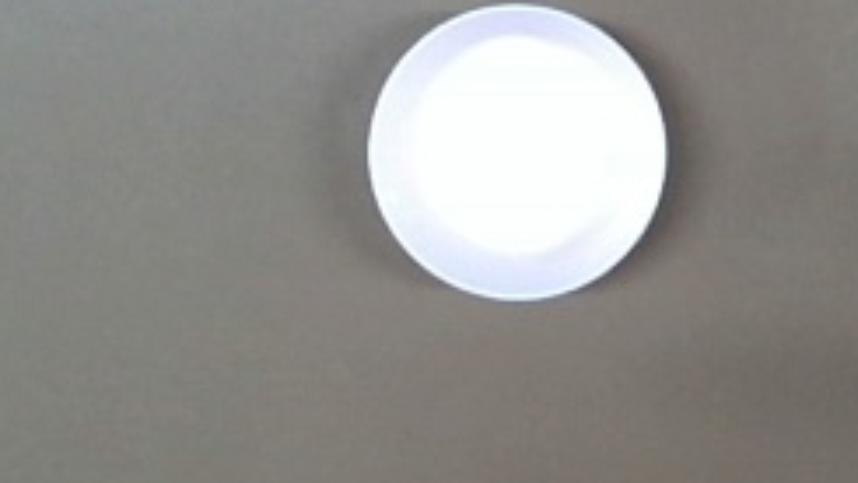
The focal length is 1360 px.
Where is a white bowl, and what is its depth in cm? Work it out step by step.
Location: (520, 127)
Endpoints: (369, 152), (663, 152)
Apparent span = 663 - 369 = 294 px
True span ~ 12.2 cm
Distance = focal length * true span / apparent span = 1360 * 12.2 / 294 = 56.4 cm
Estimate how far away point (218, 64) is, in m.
0.579
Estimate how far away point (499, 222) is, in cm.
58.7
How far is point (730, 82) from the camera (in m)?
0.586
